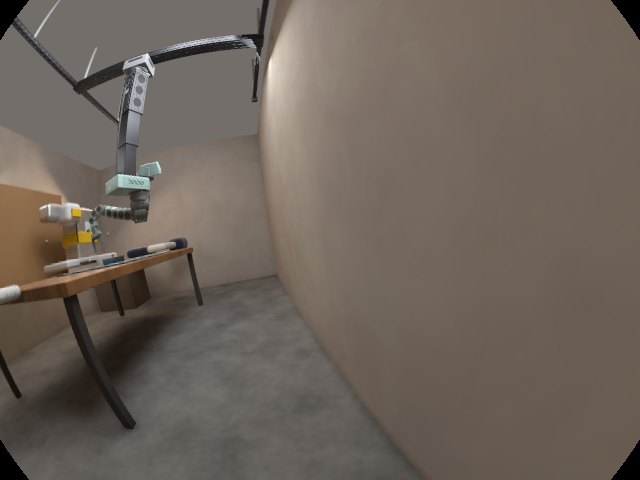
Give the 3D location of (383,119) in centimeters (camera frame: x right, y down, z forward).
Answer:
(13.1, -24.9, 41.2)

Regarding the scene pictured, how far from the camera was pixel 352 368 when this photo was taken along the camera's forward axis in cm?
86.6

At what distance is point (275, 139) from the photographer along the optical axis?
1774mm

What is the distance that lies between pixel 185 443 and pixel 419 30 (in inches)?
56.60

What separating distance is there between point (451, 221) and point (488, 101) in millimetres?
186

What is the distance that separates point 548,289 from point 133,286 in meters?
3.971

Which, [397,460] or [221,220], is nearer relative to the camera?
[397,460]

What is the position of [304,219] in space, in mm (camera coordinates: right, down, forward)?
(-84, -111, 1226)

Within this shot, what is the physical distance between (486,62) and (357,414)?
3.639 feet

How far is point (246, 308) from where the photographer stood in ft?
7.589

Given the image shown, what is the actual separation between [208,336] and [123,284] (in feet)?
7.006

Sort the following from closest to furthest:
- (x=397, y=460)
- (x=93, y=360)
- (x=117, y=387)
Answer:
(x=397, y=460)
(x=93, y=360)
(x=117, y=387)

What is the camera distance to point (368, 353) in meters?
0.685

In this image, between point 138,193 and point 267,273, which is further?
point 267,273

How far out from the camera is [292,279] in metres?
2.113

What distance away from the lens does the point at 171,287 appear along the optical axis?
11.221 feet

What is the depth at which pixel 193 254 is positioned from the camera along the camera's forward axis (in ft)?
11.610

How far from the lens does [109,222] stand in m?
2.984

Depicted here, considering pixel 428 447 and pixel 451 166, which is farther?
pixel 428 447

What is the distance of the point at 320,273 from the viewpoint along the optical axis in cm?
109.8

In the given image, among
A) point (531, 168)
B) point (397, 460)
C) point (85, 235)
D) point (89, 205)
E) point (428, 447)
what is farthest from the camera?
point (89, 205)

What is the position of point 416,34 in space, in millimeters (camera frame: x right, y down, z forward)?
(163, -347, 246)

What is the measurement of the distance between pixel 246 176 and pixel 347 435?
12.811ft
